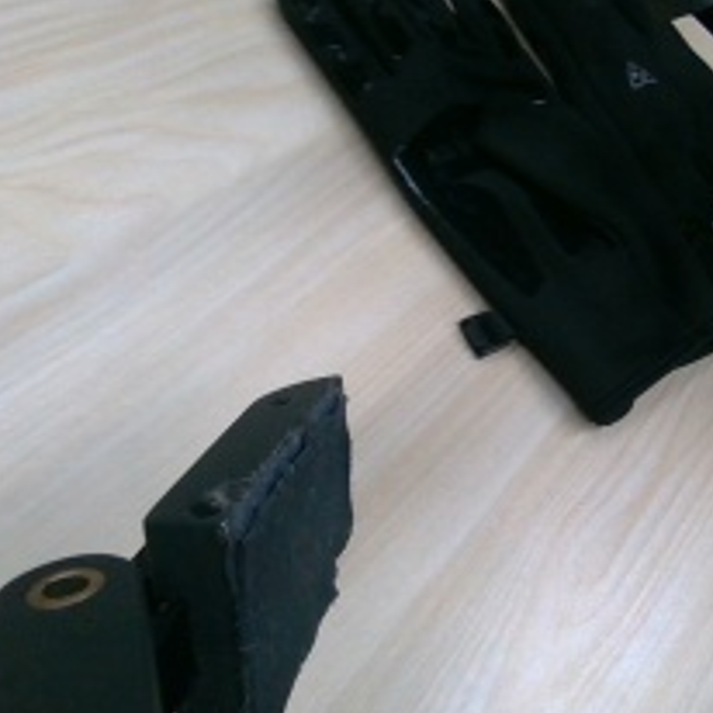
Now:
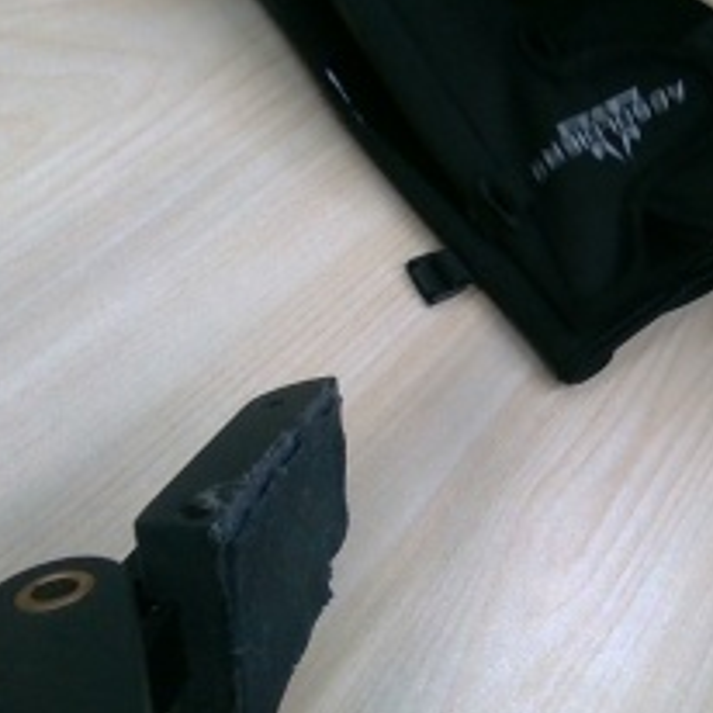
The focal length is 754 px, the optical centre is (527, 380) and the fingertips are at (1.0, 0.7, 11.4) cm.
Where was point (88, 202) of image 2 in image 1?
[204, 265]
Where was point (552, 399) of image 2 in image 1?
[580, 441]
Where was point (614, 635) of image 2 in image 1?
[632, 645]
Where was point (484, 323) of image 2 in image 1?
[523, 373]
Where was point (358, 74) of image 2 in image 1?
[419, 160]
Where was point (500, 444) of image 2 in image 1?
[536, 478]
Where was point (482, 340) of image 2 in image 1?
[522, 389]
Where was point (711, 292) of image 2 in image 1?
out of view
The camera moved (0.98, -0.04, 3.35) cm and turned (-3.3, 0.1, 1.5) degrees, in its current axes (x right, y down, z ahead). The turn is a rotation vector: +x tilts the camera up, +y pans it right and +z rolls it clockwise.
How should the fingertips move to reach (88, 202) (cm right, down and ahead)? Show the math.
In image 1: (204, 265)
Lens distortion: small
Without the rotation = (204, 265) rotated by (3.3, -0.1, -1.5) degrees = (196, 229)
Shift in x = 196 − 88 = 108 px
Pixels from centre = 196 − 527 = -331 px
Depth = (focal length × move right − pixels from centre × move ahead) ÷ shift = (754 × 0.98 − (-331) × 3.35) ÷ 108 = (738.92 − (-1108.85)) ÷ 108 = 1847.77 ÷ 108 = 17.1 cm
Right of the camera = (x − centre x) × depth ÷ focal length = (88 − 527) × 17.1 ÷ 754 = -10.0 cm
Down from the camera = (y − centre y) × depth ÷ focal length = (202 − 380) × 17.1 ÷ 754 = -4.0 cm
From the fingertips = (right, down, depth) − fingertips = (-10.0, -4.0, 17.1) − (1.0, 0.7, 11.4) = (-11.0, -4.7, 5.7) cm
Between the fingers? no
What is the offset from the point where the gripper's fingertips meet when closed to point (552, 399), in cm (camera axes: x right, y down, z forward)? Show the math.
In image 1: (580, 441)
Lens distortion: small
Without the rotation = (580, 441) rotated by (3.3, -0.1, -1.5) degrees = (580, 396)
Shift in x = 580 − 552 = 28 px
Pixels from centre = 580 − 527 = 53 px
Depth = (focal length × move right − pixels from centre × move ahead) ÷ shift = (754 × 0.98 − 53 × 3.35) ÷ 28 = (738.92 − 177.55) ÷ 28 = 561.37 ÷ 28 = 20.0 cm
Right of the camera = (x − centre x) × depth ÷ focal length = (552 − 527) × 20.0 ÷ 754 = 0.7 cm
Down from the camera = (y − centre y) × depth ÷ focal length = (399 − 380) × 20.0 ÷ 754 = 0.5 cm
From the fingertips = (right, down, depth) − fingertips = (0.7, 0.5, 20.0) − (1.0, 0.7, 11.4) = (-0.3, -0.2, 8.6) cm
Between the fingers? no
